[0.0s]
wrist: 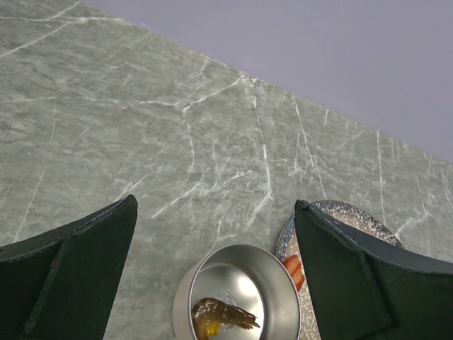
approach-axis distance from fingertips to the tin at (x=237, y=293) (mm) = 11
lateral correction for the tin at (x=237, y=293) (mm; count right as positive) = 19
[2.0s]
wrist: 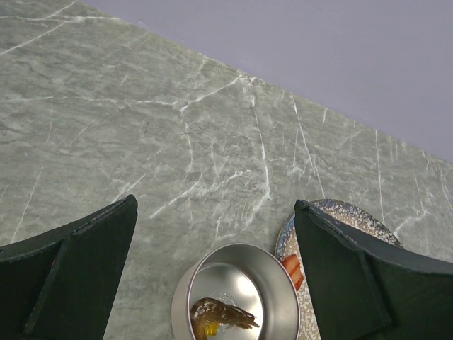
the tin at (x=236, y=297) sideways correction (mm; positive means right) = 18
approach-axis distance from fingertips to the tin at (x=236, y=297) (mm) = 7
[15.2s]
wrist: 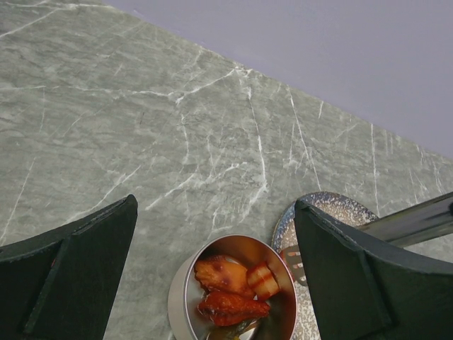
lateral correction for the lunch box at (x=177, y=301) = left
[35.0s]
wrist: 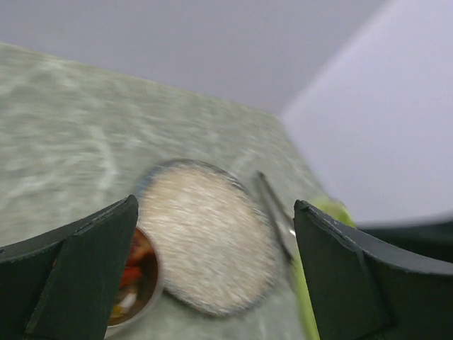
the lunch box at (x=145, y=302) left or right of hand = left
